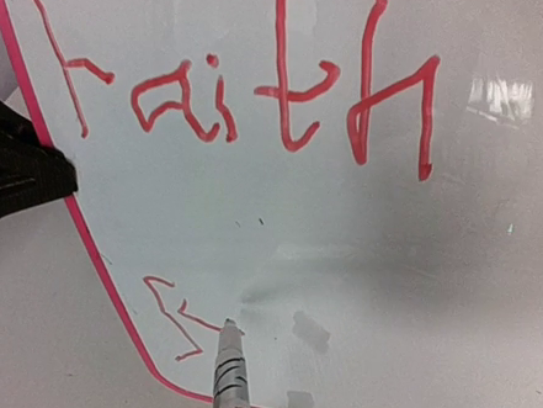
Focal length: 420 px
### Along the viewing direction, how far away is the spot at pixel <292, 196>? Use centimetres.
13.4

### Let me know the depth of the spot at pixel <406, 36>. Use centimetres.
9.6

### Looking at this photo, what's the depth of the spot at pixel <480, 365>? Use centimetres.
16.0

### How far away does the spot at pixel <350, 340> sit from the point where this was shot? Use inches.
6.7

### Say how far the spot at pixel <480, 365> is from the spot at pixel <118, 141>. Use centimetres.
17.1

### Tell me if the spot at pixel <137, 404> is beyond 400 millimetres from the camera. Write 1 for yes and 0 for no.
0

